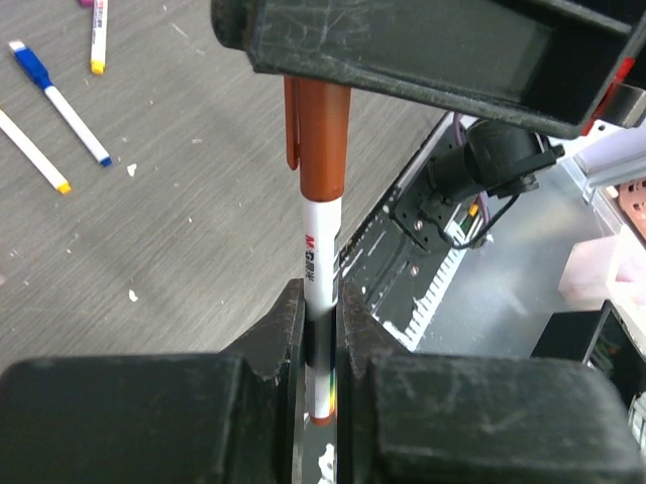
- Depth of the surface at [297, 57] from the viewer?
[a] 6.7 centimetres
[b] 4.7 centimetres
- [a]
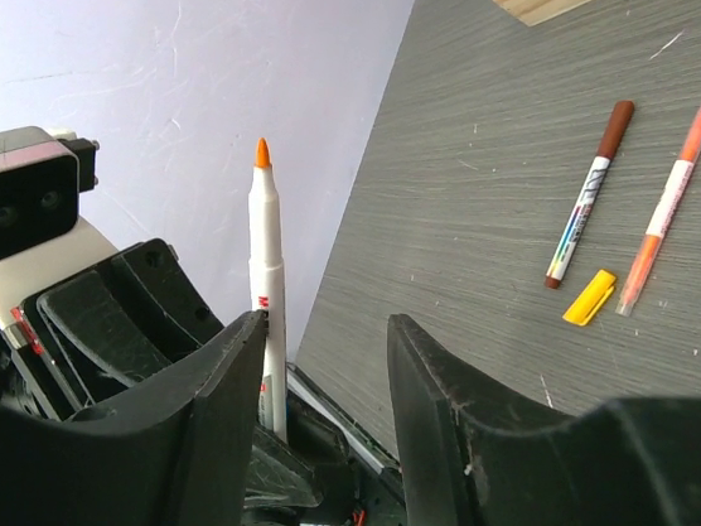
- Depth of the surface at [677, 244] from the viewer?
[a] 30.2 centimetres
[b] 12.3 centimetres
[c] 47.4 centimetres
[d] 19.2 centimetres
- [a]
